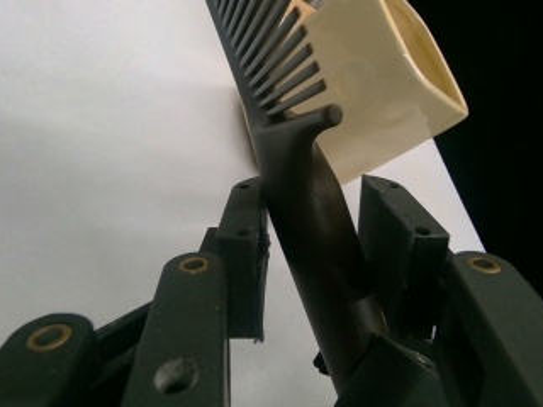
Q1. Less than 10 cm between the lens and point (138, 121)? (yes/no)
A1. No.

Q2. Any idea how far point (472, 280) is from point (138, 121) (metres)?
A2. Somewhere around 0.174 m.

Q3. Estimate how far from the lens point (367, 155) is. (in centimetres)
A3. Its depth is about 22.3 cm.

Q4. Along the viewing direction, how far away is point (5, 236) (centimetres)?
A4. I'd say 13.1 cm.

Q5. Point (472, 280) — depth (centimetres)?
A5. Estimated at 6.8 cm.

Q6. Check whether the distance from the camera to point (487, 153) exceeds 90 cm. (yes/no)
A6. Yes.

